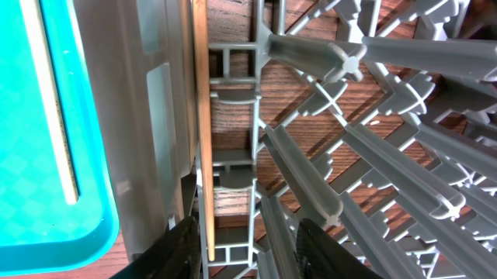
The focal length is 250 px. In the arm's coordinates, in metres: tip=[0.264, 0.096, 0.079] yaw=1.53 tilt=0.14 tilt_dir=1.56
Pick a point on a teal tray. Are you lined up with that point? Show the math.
Teal tray: at (57, 235)
Going straight down, the gripper lands at: (229, 141)
Offset right in the image ≈ -0.129 m
Offset up in the image ≈ -0.073 m
Image right, in the arm's axes = (cos(yaw), sin(yaw)) = (cos(1.53), sin(1.53)) = (0.041, 0.999)
Image up, in the arm's axes = (-sin(yaw), cos(yaw)) = (-0.999, 0.041)
Move = offset right × image right + offset up × image up = -0.129 × (0.041, 0.999) + (-0.073) × (-0.999, 0.041) = (0.068, -0.132) m
Goal = tip + move = (0.264, 0.096) + (0.068, -0.132) = (0.332, -0.036) m
Length of the move = √(0.068² + (-0.132)²) = 0.148 m
Lined up (within 0.02 m)? 0.148 ≥ 0.02, so no
